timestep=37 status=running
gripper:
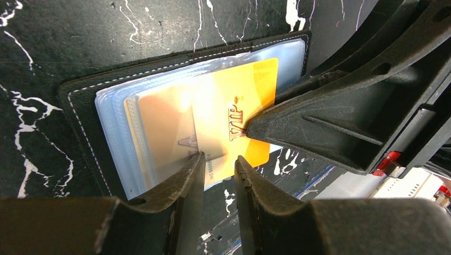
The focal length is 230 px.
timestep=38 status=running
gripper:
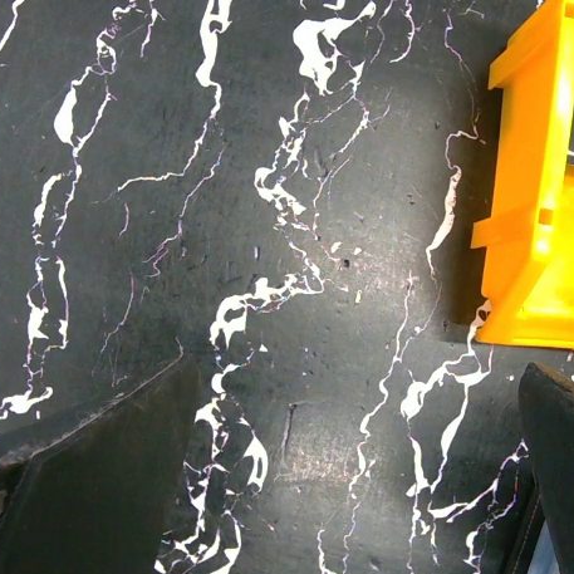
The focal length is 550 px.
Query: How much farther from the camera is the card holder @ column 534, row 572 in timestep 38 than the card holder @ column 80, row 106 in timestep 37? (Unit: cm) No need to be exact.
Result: 20
